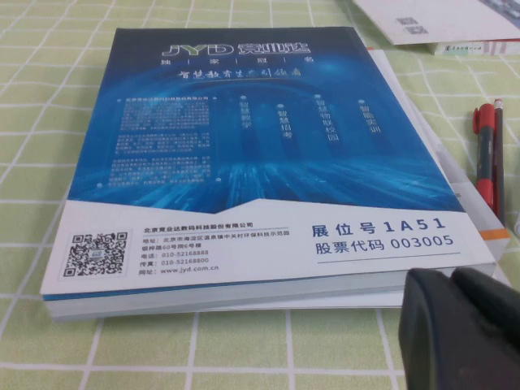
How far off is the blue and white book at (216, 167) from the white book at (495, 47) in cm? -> Roughly 37.8cm.
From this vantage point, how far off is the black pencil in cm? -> It's about 34.0cm away.
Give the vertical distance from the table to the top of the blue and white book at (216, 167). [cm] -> Its top is 4.6cm up.
